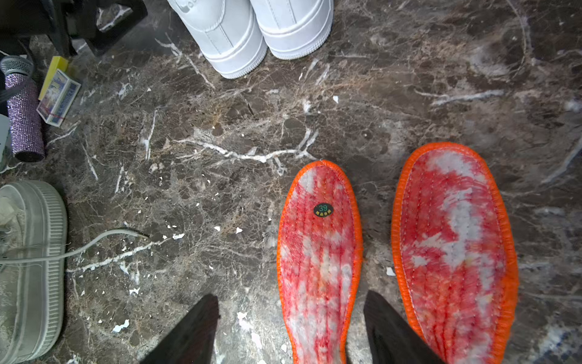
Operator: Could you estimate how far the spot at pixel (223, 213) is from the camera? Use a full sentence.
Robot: Measured from the camera, the spot at pixel (223, 213) is 23.3 centimetres away.
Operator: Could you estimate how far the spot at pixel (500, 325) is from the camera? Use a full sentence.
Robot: Measured from the camera, the spot at pixel (500, 325) is 12.8 centimetres away.
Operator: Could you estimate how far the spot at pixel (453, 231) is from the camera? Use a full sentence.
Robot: Measured from the camera, the spot at pixel (453, 231) is 15.4 centimetres away.
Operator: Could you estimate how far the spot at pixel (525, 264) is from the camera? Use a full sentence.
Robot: Measured from the camera, the spot at pixel (525, 264) is 14.3 centimetres away.
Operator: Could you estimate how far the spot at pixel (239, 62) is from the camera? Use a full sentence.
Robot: Measured from the camera, the spot at pixel (239, 62) is 23.6 centimetres away.
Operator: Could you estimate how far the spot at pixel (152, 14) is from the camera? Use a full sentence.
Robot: Measured from the camera, the spot at pixel (152, 14) is 34.1 centimetres away.
